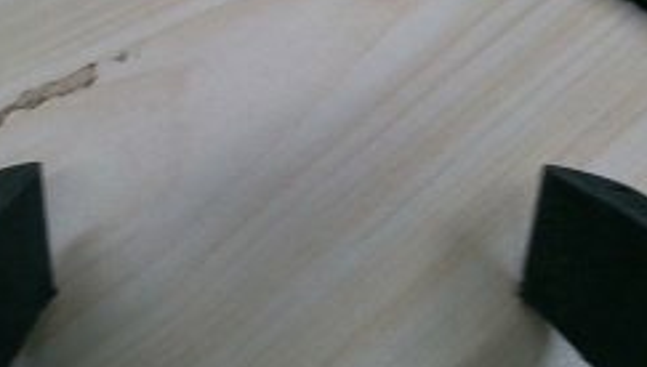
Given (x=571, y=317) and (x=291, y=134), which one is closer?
(x=571, y=317)

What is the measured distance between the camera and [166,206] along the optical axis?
0.346 feet

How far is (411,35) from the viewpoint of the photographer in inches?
5.09

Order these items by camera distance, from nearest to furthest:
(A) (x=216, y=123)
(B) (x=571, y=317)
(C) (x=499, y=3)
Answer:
1. (B) (x=571, y=317)
2. (A) (x=216, y=123)
3. (C) (x=499, y=3)

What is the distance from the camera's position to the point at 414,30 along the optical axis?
5.12 inches

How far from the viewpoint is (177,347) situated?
96 millimetres

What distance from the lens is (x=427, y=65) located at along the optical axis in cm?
12.7

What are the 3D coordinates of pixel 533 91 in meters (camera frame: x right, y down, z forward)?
(0.043, -0.019, 0.127)

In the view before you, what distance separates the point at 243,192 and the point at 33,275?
1.63 inches

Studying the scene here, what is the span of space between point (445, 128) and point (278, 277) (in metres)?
0.05

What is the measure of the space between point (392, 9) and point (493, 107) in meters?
0.03

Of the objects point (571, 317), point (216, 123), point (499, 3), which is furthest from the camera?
point (499, 3)

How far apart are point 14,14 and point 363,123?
3.17 inches

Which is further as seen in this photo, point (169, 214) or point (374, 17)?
point (374, 17)

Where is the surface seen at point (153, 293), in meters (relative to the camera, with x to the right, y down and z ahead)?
(-0.030, 0.019, 0.099)

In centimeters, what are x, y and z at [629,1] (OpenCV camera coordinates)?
(6.9, -4.2, 14.1)

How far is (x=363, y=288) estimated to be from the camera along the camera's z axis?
0.343 feet

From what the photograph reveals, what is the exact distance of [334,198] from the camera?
111 millimetres

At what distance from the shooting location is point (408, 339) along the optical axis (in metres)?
0.10

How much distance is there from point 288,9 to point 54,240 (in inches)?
2.77

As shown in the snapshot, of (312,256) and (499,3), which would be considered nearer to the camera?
(312,256)

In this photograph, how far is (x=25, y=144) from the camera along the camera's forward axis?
106 millimetres

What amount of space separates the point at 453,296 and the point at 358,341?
1.9cm
